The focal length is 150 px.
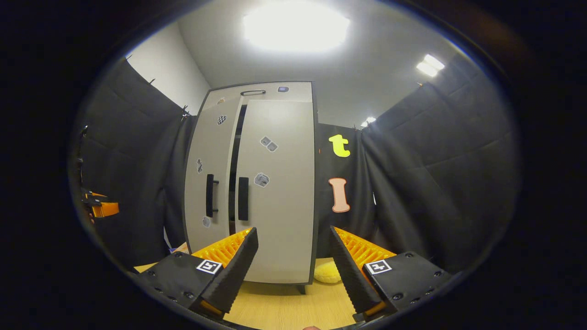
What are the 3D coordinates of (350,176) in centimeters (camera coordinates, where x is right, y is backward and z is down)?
(43.9, -109.9, 7.3)

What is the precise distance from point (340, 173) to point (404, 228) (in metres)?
0.683

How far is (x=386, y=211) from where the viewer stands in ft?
2.822

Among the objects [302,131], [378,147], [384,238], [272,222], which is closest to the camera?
[272,222]

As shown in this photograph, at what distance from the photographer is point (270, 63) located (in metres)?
1.106

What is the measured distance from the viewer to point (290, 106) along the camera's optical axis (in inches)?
19.33

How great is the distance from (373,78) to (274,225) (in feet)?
6.121

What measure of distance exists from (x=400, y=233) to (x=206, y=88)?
2.402 metres

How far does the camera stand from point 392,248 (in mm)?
706

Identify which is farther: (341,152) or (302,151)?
(341,152)

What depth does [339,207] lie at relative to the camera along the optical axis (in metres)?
1.000

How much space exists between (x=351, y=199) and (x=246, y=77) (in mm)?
1734

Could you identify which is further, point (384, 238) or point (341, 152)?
point (341, 152)

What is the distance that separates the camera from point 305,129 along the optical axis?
473 mm

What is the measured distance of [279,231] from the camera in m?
0.397

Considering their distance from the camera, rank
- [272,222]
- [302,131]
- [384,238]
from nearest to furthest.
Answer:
[272,222]
[302,131]
[384,238]

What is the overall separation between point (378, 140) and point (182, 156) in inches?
62.04

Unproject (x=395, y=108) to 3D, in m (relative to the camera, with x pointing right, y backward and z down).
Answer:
(0.758, -0.826, -0.514)

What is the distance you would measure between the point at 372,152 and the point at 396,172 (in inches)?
12.95

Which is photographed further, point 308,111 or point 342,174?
point 342,174

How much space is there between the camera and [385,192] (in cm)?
90.7

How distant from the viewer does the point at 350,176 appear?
110.2cm

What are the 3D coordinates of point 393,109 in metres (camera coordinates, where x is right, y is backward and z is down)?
(0.751, -0.846, -0.507)
